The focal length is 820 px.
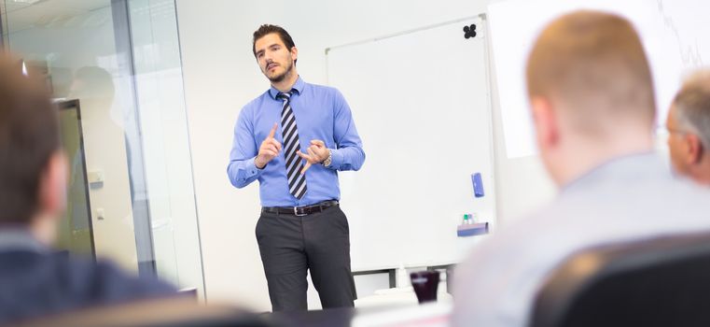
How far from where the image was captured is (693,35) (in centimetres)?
409

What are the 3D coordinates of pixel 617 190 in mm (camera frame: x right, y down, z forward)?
(328, 33, 1026)

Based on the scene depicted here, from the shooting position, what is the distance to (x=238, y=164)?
3.86m

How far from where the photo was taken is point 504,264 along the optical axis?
3.28ft

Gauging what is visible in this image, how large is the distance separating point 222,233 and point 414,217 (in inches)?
67.8

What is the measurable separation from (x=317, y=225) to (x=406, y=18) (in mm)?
1916

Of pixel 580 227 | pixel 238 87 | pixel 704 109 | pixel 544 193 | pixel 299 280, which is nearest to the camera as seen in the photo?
pixel 580 227

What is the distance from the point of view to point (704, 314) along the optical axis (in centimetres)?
94

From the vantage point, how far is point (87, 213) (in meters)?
4.33

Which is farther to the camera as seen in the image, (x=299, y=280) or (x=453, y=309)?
(x=299, y=280)

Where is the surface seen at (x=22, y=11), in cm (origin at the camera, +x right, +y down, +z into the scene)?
(-172, -78, 424)

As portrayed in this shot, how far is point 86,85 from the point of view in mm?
4426

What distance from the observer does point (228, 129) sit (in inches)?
238

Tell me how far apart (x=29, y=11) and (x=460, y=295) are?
3.85m

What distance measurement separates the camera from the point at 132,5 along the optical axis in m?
4.73

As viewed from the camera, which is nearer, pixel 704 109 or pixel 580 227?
pixel 580 227

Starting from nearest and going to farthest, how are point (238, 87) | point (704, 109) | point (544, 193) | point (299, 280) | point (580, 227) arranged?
point (580, 227)
point (704, 109)
point (299, 280)
point (544, 193)
point (238, 87)

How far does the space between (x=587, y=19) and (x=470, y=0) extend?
3.92m

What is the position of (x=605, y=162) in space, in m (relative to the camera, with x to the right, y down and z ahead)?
(0.32, 0.00, 1.06)

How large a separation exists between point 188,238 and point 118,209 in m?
0.52

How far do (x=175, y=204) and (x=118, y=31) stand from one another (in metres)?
1.04

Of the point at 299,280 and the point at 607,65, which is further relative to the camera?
the point at 299,280

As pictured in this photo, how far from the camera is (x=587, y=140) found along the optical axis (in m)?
1.07
